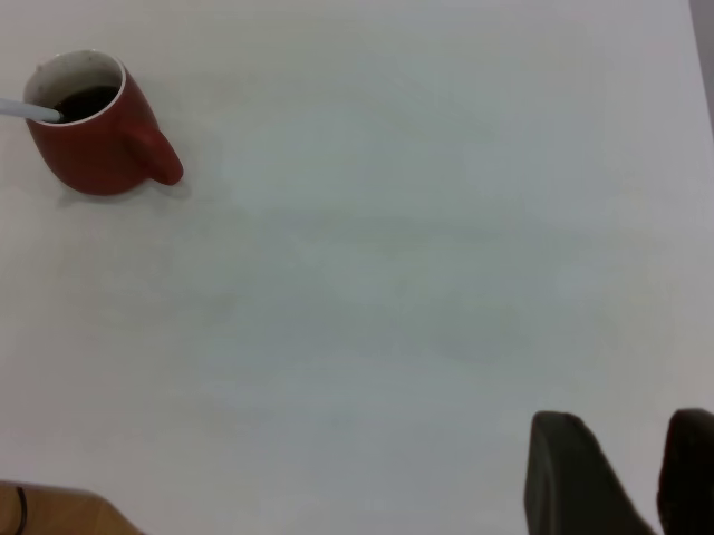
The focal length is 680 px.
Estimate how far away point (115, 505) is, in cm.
45.7
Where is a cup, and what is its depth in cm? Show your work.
Position in the image: (95, 139)
Edge pixels: (43, 159), (147, 102)
Size in pixels = √((147 - 43)² + (159 - 102)²) = 119 px
True size ≈ 9.3 cm
Distance = focal length × true size / size in pixels = 680 × 9.3 / 119 = 53.1 cm
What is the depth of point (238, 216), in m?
0.568
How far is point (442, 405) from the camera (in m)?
0.486
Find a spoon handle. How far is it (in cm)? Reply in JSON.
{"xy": [28, 109], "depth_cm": 49.3}
